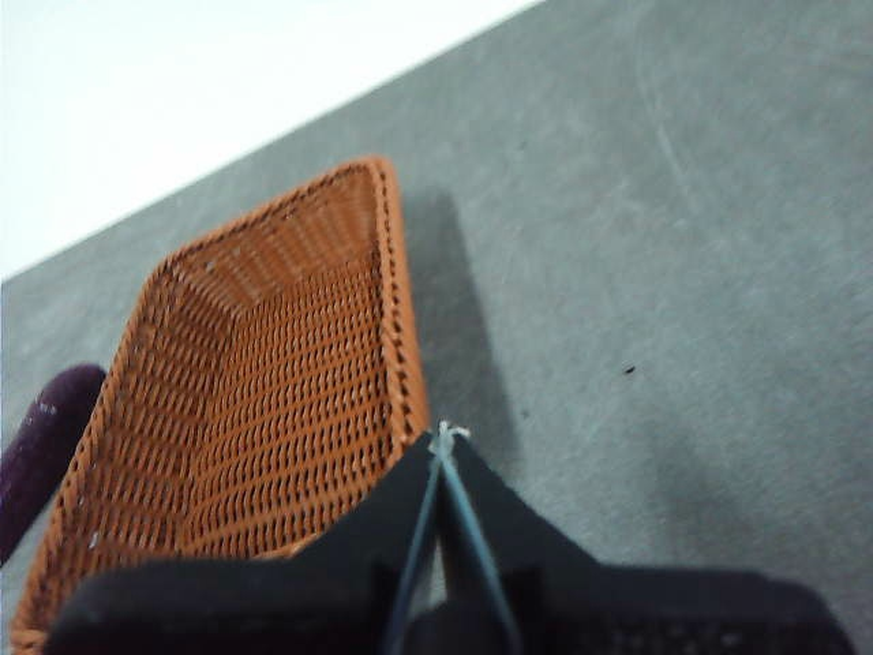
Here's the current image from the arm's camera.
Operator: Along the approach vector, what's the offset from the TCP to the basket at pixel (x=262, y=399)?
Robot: About 222 mm.
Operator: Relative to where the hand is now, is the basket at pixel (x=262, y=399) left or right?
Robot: Left.
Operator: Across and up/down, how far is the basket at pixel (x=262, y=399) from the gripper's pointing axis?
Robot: Left by 113 mm, then down by 107 mm.
